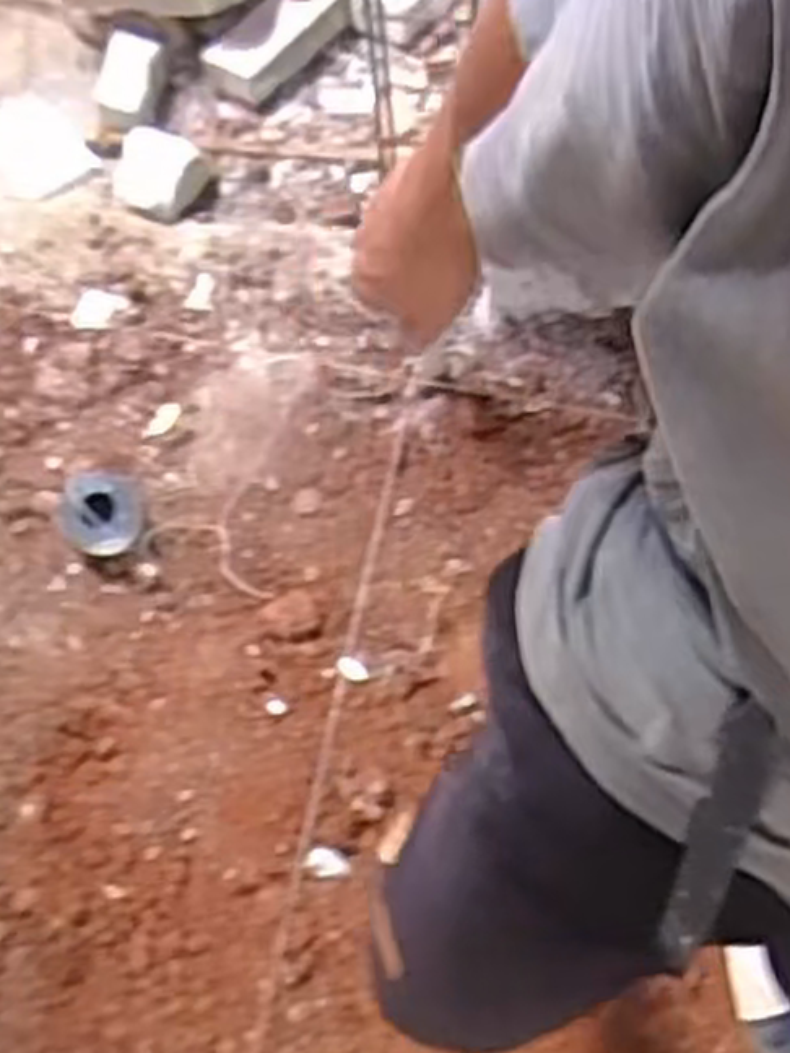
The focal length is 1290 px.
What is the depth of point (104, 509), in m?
1.423
